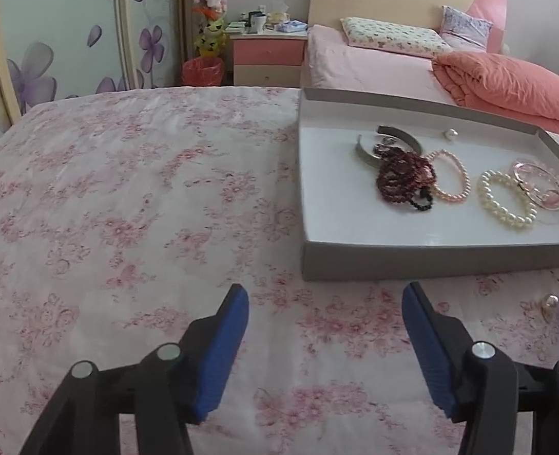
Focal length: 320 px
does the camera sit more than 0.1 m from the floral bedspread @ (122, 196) yes
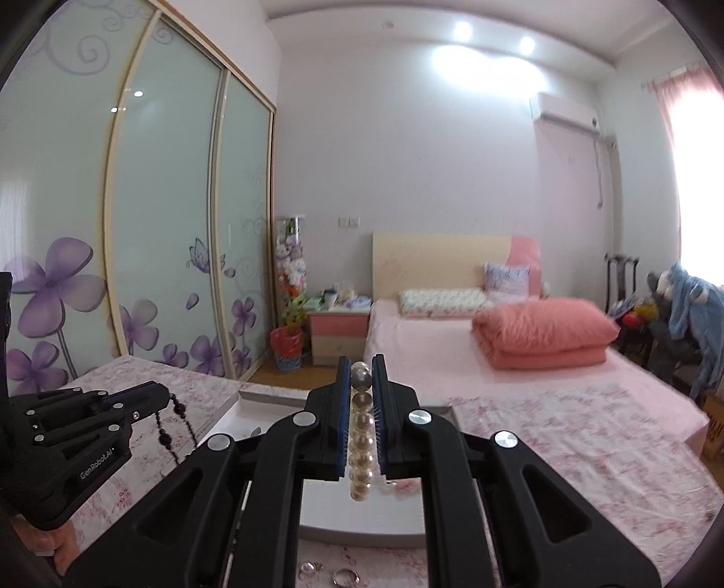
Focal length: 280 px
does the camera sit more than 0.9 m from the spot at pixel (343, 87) yes
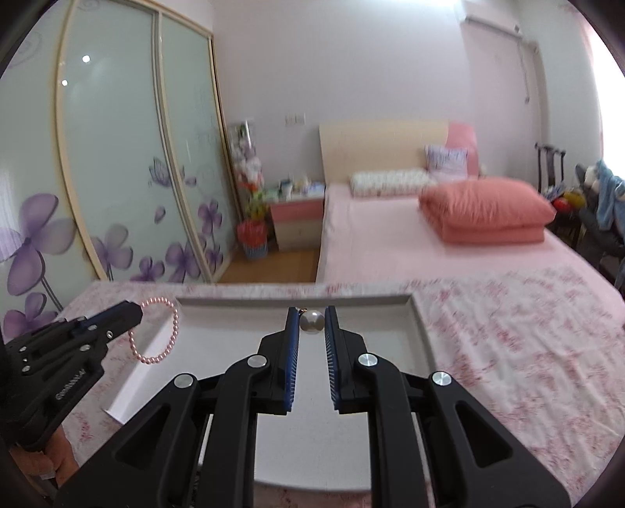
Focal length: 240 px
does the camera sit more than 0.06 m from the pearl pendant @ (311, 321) yes
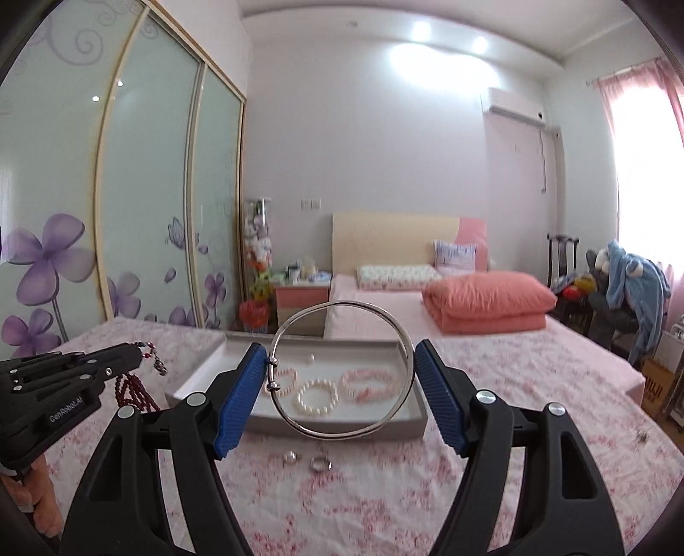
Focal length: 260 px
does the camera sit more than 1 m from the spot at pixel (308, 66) yes
